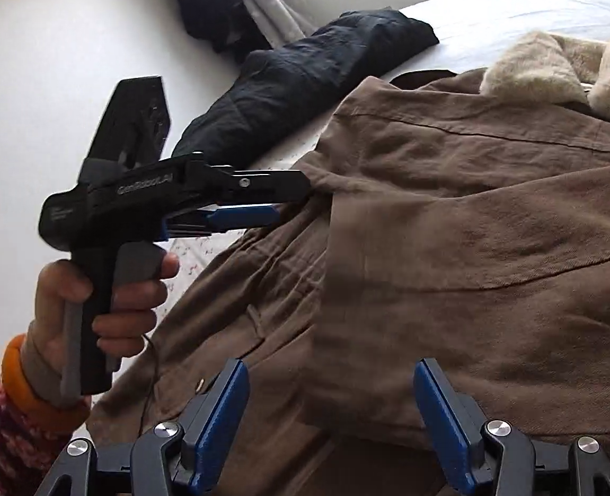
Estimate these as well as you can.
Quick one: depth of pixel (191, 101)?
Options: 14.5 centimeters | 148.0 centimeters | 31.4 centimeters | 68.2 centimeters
148.0 centimeters
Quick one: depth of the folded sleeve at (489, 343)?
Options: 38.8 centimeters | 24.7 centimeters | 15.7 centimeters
15.7 centimeters
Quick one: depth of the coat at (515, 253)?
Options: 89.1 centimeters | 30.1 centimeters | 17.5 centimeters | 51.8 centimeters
17.5 centimeters
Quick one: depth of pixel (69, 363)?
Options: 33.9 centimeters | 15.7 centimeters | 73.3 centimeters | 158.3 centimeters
15.7 centimeters
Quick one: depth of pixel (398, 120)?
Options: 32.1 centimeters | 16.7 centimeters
32.1 centimeters
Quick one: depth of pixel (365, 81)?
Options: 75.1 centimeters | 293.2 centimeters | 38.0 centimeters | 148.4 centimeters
38.0 centimeters
